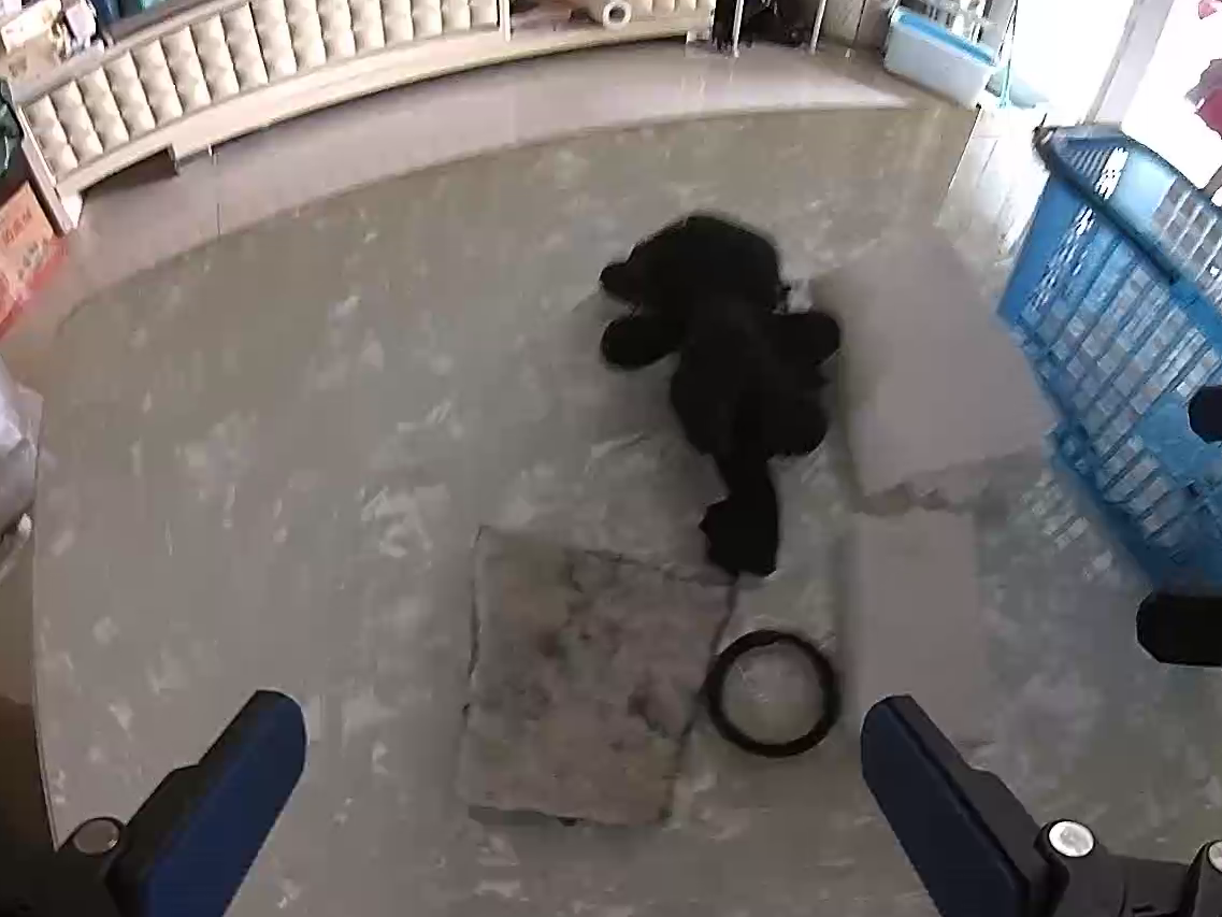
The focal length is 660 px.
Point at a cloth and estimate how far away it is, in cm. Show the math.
Pixel: (594, 647)
Edge pixels: (473, 665), (696, 707)
Size in pixels = sqrt((696 - 473)^2 + (707 - 665)^2) = 227 px
Real size: about 7.6 cm
Depth = focal length * real size / size in pixels = 660 * 7.6 / 227 = 22.1 cm
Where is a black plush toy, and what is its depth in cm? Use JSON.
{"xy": [702, 284], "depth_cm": 25.2}
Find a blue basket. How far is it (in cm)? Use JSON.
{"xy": [1107, 278], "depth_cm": 18.8}
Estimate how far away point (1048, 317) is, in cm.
23.2
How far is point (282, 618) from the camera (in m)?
0.225
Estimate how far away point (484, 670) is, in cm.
21.5
